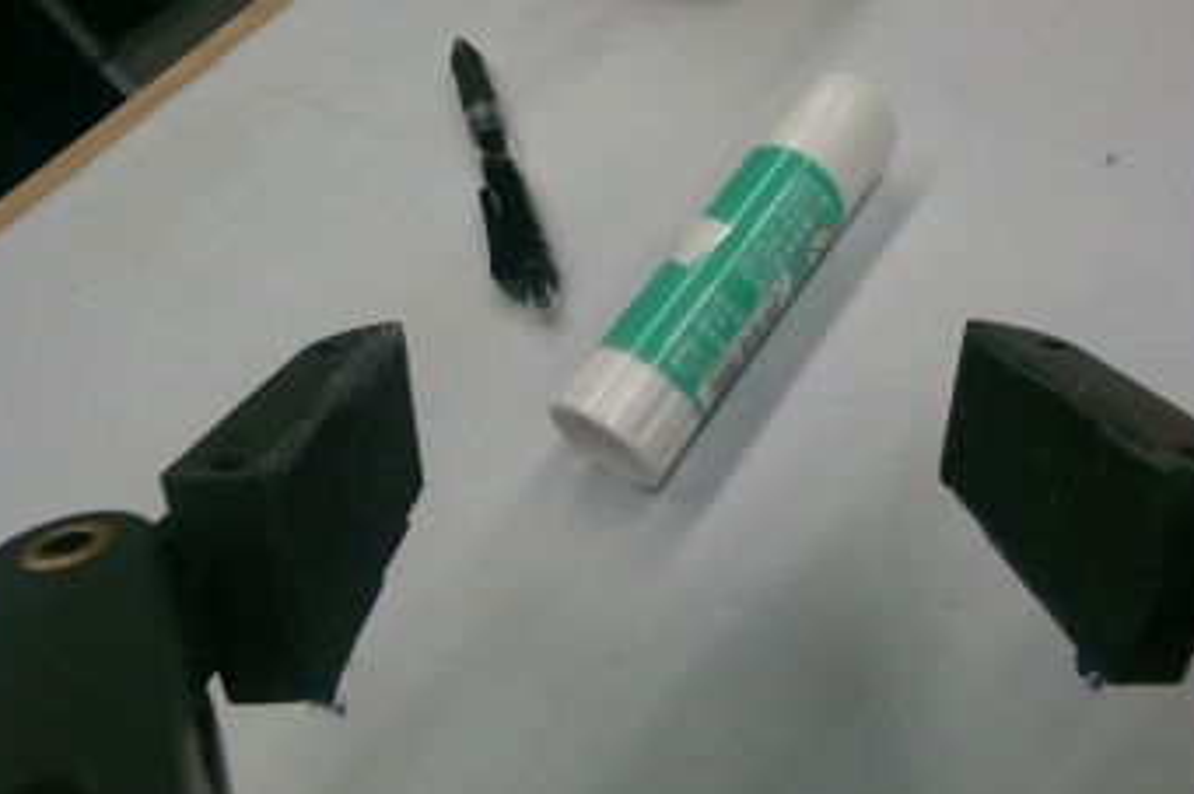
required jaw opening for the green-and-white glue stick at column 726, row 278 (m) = 0.025
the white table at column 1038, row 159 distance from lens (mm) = 167
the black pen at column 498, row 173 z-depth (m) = 0.211
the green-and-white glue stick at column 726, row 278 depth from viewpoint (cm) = 14.5
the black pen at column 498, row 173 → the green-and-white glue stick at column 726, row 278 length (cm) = 9.7
